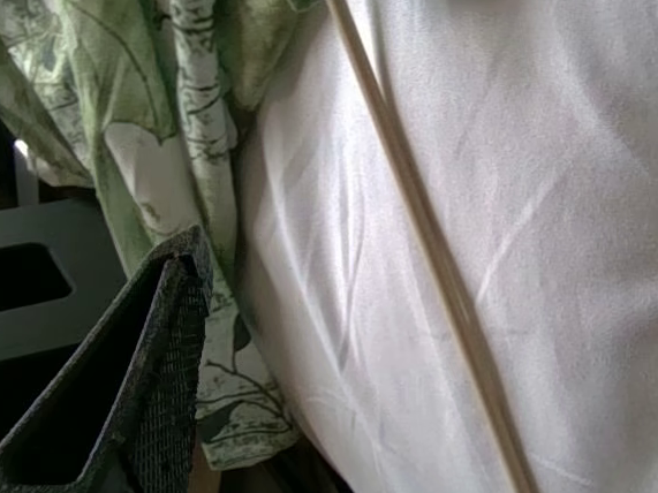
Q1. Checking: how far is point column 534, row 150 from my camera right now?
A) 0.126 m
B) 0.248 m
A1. A

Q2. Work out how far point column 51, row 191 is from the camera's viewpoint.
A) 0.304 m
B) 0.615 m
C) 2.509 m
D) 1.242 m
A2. B

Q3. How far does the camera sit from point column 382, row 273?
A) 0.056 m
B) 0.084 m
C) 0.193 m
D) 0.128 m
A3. C

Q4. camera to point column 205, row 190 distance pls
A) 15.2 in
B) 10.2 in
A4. B

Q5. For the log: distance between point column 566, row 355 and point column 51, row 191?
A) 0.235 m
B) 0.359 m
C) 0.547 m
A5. C

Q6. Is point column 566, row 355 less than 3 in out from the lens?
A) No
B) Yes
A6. A

